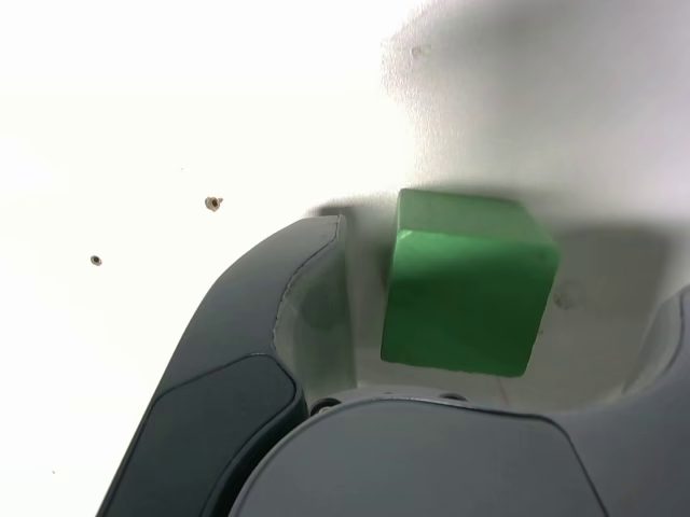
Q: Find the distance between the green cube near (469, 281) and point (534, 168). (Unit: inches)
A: approx. 2.0 in
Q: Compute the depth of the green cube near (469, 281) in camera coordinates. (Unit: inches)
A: approx. 4.2 in
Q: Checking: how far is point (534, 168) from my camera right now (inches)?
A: approx. 5.1 in
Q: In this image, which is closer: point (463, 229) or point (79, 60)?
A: point (463, 229)
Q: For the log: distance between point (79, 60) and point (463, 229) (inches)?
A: approx. 5.2 in
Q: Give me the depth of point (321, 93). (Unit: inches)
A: approx. 5.1 in
